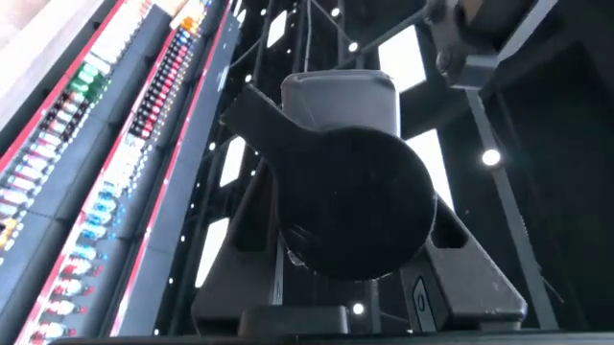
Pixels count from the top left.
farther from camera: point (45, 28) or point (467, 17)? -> Point (45, 28).
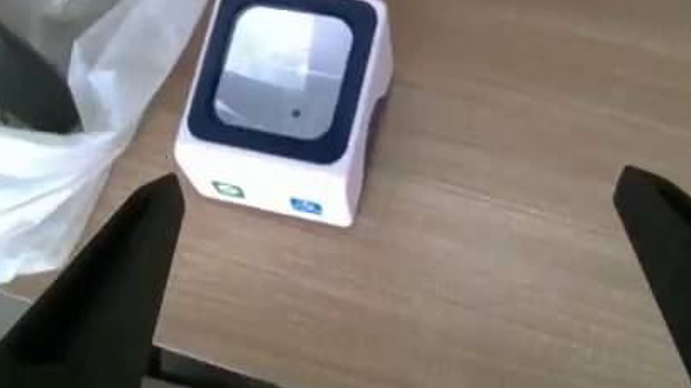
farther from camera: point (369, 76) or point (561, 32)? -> Point (561, 32).
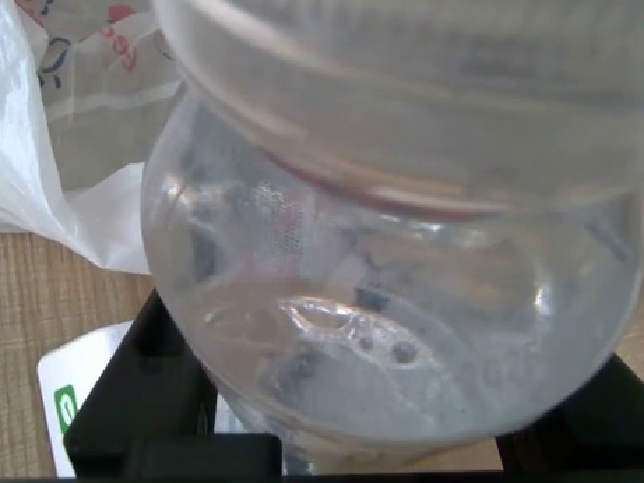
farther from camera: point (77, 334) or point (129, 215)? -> Point (77, 334).
